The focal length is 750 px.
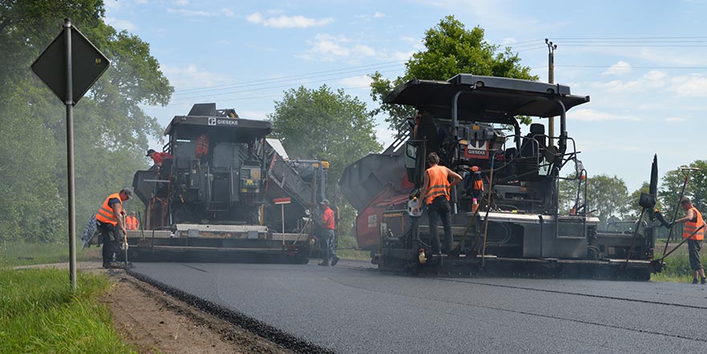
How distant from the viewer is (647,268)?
9.24m

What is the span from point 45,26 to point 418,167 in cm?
1215

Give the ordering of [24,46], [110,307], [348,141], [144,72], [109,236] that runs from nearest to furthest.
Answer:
[110,307] < [109,236] < [24,46] < [348,141] < [144,72]

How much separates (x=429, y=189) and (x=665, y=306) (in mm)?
3502

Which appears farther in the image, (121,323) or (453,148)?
(453,148)

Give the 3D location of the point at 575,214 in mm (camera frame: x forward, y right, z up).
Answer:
(9570, 2848, -479)

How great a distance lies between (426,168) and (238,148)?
5.63 meters

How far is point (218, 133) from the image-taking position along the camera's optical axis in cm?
1403

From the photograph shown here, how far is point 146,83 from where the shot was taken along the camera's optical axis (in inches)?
1673

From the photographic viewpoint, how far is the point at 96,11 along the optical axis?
19719 mm

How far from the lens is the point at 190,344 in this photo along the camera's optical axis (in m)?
4.50

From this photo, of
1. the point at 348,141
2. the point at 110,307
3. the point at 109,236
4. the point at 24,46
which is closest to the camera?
the point at 110,307

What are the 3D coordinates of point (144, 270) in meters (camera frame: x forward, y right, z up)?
(10.45, -2.93, -1.31)

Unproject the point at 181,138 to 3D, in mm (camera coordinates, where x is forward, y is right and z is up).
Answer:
(13961, -3208, 714)

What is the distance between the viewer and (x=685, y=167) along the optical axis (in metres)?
9.41

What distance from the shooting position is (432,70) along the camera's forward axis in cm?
2186

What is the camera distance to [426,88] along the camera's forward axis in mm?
9289

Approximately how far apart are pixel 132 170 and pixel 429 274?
37597 millimetres

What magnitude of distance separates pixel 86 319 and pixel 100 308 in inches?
27.7

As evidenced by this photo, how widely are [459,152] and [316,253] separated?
6.27 meters

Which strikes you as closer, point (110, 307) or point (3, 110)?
point (110, 307)

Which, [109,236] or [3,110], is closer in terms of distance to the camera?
[109,236]

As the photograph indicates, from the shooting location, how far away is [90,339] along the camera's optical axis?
4.38 m
